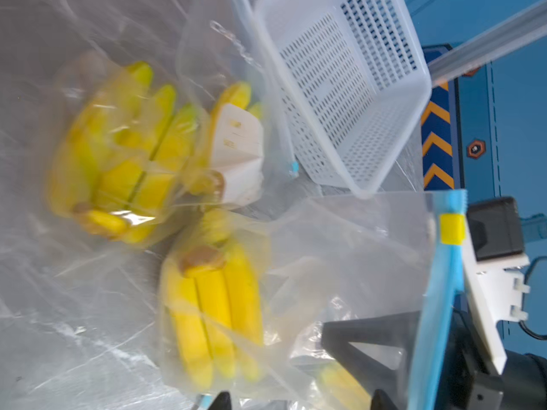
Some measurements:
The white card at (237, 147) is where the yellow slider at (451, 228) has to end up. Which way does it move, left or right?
left
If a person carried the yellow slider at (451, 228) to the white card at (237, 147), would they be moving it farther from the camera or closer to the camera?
farther
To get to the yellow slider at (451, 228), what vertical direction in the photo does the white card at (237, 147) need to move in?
down
